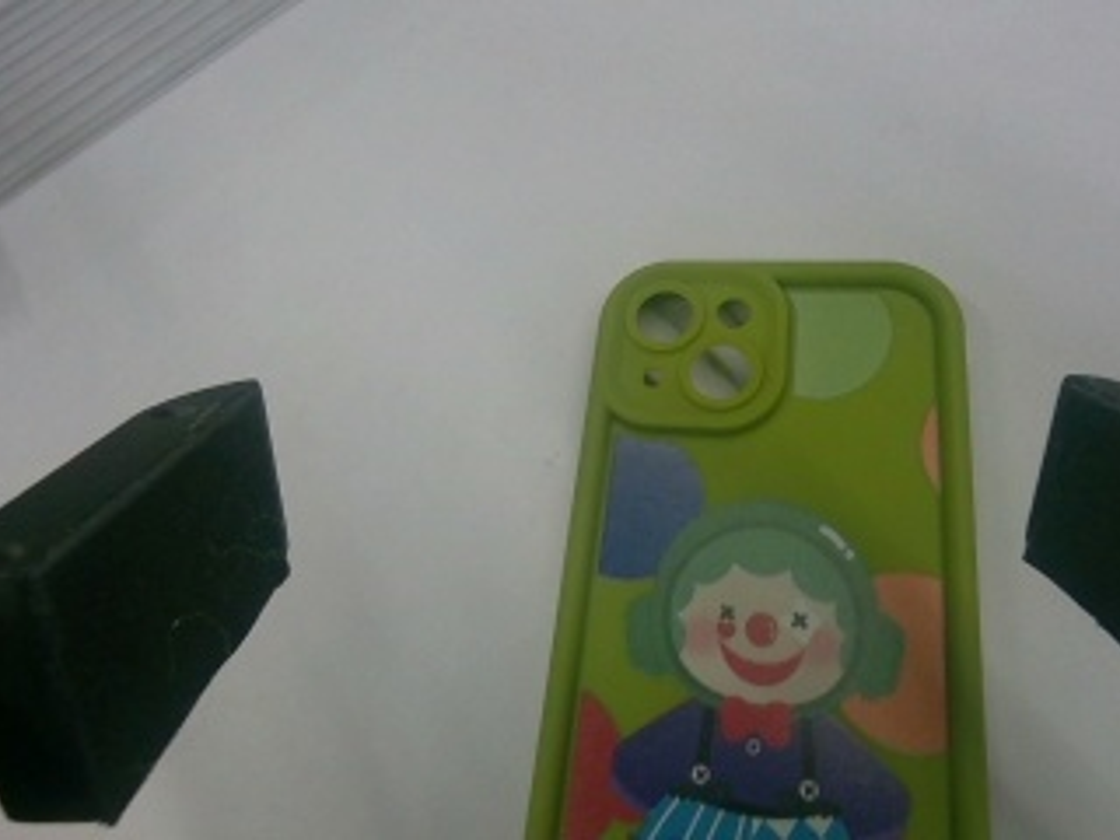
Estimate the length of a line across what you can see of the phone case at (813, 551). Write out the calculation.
True span ≈ 7.4 cm
Edges: (568, 551), (971, 551)
Span in the image = 971 - 568 = 403 px
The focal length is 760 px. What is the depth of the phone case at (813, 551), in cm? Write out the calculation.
Depth = focal length · true span / span in the image = 760 · 7.4 / 403 = 14.0 cm
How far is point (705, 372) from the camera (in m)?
0.16
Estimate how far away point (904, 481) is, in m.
0.14
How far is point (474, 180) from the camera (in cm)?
20.8
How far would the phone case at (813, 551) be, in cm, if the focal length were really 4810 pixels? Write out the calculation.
Depth = focal length · true span / span in the image = 4810 · 7.4 / 403 = 88.3 cm
